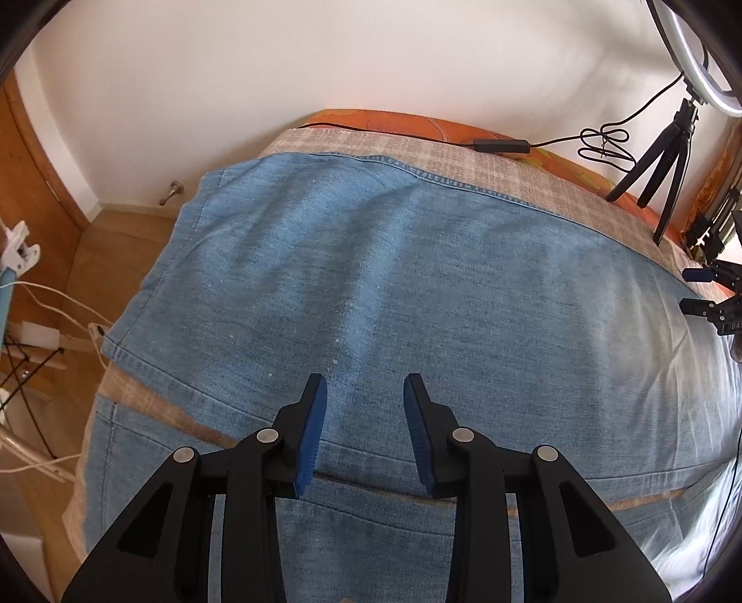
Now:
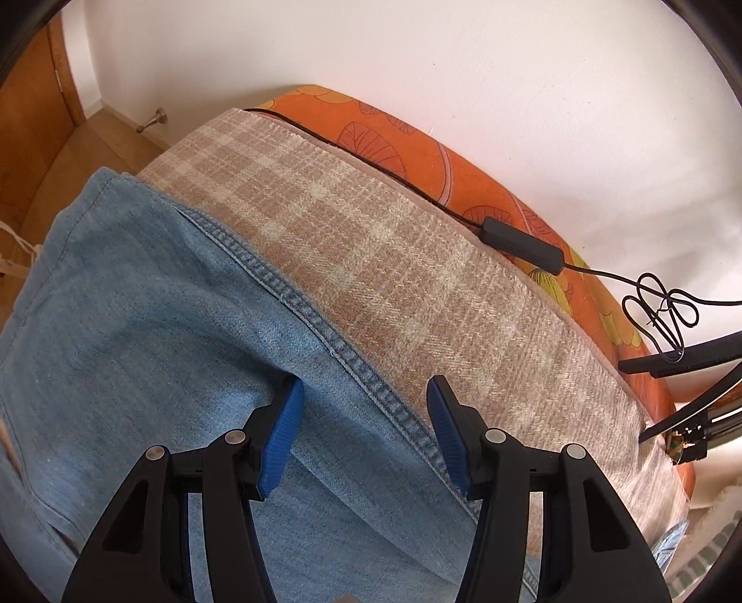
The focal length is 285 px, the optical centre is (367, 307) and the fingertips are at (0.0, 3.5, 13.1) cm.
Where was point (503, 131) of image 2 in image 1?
[461, 93]
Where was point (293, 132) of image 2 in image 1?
[341, 130]
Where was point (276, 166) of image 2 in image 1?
[345, 145]
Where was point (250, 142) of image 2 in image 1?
[317, 140]
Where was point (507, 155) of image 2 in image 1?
[470, 106]
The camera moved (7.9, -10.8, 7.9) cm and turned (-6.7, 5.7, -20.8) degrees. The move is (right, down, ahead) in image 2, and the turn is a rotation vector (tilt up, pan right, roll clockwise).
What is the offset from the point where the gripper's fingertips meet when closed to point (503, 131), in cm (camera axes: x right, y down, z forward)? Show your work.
In image 1: (461, 93)
Lens distortion: too large to triangulate
Depth by eye ~ 18.6 cm
Right of the camera ~ 11.4 cm
Down from the camera ~ -14.8 cm
Offset = (right, down, depth) - fingertips = (11.4, -14.8, 18.6) - (0.0, 3.5, 13.1) = (11.4, -18.3, 5.5) cm
Would the fingertips close on that exact spot? no
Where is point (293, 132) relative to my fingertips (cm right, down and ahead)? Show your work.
In image 1: (341, 130)
Lens distortion: too large to triangulate
Depth by eye ~ 17.7 cm
Right of the camera ~ -5.4 cm
Down from the camera ~ -12.9 cm
Offset = (right, down, depth) - fingertips = (-5.4, -12.9, 17.7) - (0.0, 3.5, 13.1) = (-5.4, -16.4, 4.6) cm
Would the fingertips close on that exact spot? no
